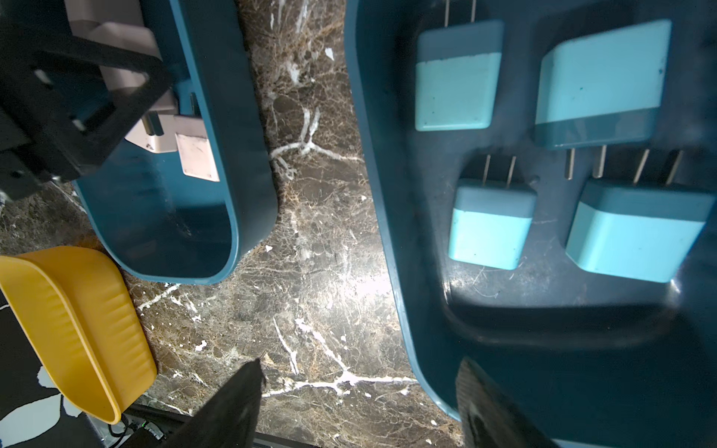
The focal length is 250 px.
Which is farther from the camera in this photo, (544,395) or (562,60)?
(544,395)

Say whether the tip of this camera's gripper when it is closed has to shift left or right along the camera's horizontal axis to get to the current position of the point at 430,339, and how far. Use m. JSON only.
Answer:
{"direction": "right", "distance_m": 0.052}

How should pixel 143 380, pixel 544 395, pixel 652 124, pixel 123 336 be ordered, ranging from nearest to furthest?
1. pixel 652 124
2. pixel 544 395
3. pixel 123 336
4. pixel 143 380

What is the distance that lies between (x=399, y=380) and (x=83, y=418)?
783 millimetres

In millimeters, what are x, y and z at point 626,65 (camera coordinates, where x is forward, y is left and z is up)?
(110, -119, 67)

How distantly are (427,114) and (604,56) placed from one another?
7.7cm

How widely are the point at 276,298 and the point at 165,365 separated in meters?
0.279

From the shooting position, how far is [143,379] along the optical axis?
37.7 centimetres

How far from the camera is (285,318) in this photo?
0.892 ft

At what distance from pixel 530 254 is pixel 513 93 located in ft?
0.316

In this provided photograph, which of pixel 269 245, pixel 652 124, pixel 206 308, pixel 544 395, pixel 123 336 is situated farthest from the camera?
pixel 123 336

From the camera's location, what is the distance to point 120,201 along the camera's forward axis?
0.762 ft

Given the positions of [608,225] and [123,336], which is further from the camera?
[123,336]

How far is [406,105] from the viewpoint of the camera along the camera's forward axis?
0.166m

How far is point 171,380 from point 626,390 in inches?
21.13

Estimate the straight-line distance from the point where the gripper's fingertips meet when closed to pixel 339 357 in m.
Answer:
0.183

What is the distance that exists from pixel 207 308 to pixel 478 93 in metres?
0.345

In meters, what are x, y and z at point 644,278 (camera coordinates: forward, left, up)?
(0.133, -0.154, -0.025)

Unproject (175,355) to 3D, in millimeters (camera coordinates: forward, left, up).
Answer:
(373, 266, -177)

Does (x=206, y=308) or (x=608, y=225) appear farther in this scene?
(x=206, y=308)

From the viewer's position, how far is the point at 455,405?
0.153 metres

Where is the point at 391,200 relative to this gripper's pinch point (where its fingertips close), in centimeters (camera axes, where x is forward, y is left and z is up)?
(4.2, -1.9, 6.4)

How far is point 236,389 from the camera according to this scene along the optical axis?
0.077 m

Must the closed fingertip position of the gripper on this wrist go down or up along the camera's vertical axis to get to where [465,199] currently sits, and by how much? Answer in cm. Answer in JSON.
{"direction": "up", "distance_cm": 6.7}

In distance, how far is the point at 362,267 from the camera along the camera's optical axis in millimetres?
220

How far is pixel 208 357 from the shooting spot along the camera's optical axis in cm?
34.5

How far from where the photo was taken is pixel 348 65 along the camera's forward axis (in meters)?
0.112
